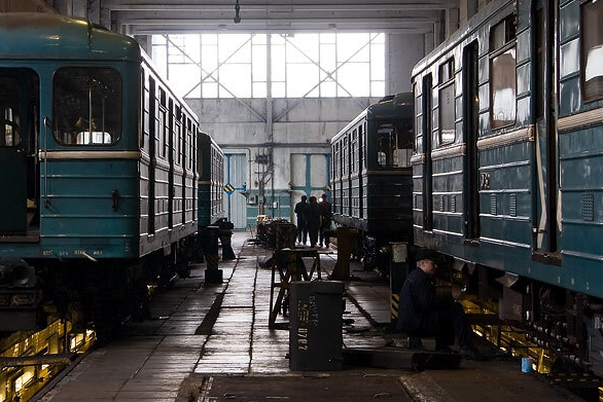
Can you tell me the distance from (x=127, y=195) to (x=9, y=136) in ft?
5.06

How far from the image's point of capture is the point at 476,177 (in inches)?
356

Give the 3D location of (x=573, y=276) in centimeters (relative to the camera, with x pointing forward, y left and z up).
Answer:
(627, -174, -48)

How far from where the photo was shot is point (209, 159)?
23.5 m

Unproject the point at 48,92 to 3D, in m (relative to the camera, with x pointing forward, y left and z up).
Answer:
(9.19, 2.45, 1.06)

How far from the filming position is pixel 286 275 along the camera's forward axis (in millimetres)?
11553

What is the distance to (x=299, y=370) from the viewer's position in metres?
8.17

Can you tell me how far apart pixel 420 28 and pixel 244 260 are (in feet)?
28.6

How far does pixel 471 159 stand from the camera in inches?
359

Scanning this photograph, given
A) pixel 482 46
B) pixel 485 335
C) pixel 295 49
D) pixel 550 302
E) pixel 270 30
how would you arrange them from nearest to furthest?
pixel 550 302 < pixel 482 46 < pixel 485 335 < pixel 270 30 < pixel 295 49

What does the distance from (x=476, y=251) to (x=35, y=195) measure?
459cm

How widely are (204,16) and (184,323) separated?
14922 mm

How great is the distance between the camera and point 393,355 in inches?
330

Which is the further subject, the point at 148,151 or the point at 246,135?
the point at 246,135

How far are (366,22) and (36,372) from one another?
1803 cm

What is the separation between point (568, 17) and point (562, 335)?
8.67 feet

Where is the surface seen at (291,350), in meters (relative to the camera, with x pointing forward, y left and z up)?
(8.27, 0.09, -1.27)

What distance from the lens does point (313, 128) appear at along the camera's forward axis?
36638 mm

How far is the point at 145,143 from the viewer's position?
994 cm

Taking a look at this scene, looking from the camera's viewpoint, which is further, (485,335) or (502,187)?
(485,335)

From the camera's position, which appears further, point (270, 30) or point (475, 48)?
point (270, 30)

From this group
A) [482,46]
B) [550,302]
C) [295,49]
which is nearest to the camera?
[550,302]

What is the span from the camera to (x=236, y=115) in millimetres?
36691
